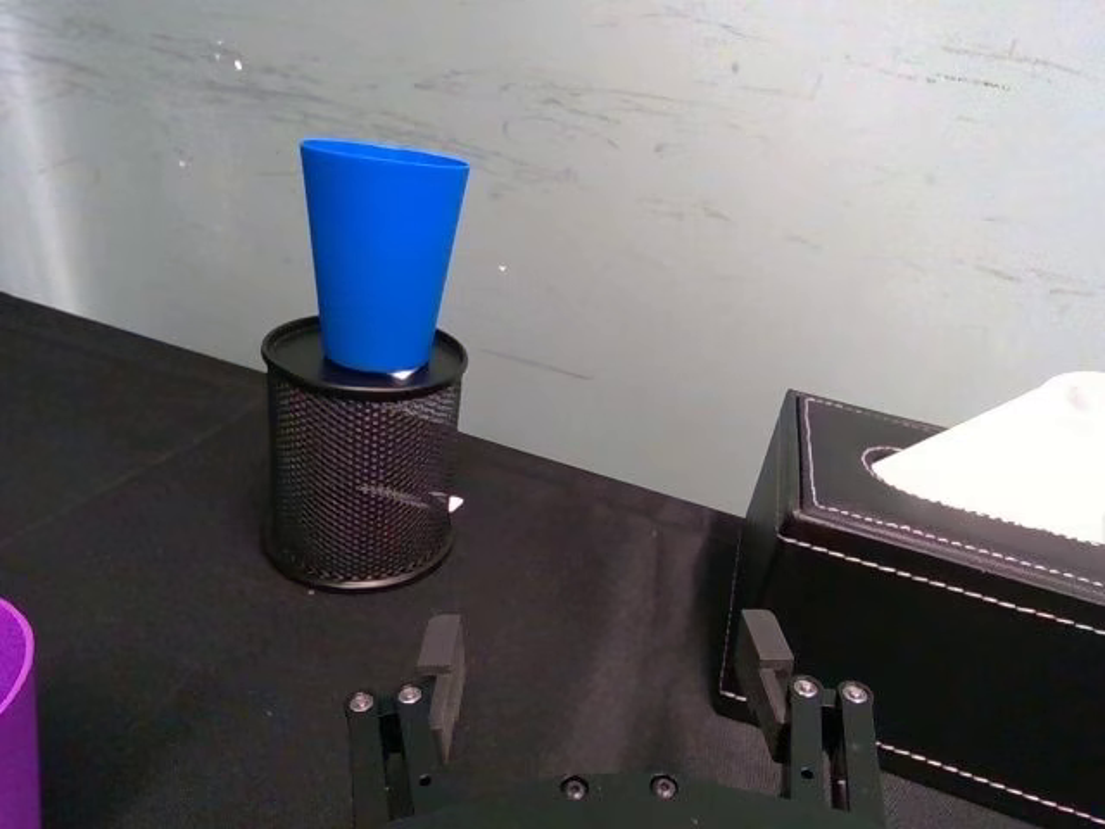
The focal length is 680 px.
what is distance of the blue cup at (382,202) to the camera
Report lengths in millimeters. Roughly is fine. Spell it out. Two hundred thirty-six millimetres.
what is distance of the black tissue box at (964,613) to the camera
Report lengths in millimeters. Roughly is fine. Spell it out. Two hundred eighteen millimetres.
Guess the length of the blue cup at (382,202). Report lengths in millimeters. Roughly is fine. Spell it out. Ninety-four millimetres.
For my lab report, what is the width of the blue cup at (382,202) in millimeters? Roughly is fine. Spell it out. Fifty millimetres.
